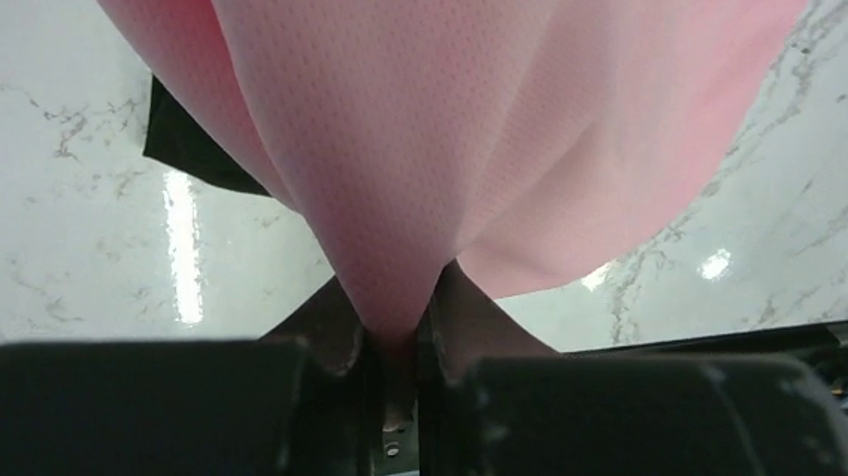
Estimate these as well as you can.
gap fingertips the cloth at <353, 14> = 0.067 metres
